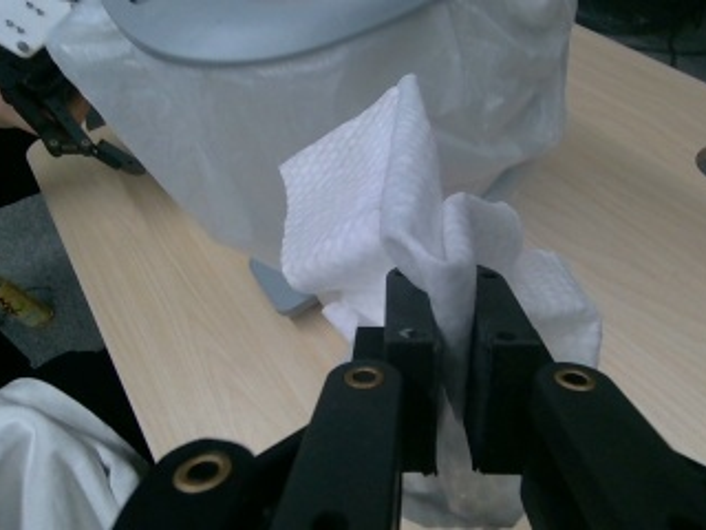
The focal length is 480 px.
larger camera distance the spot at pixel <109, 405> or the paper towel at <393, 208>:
spot at pixel <109, 405>
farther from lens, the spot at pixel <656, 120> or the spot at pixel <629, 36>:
spot at pixel <629, 36>
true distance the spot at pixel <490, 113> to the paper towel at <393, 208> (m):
0.14
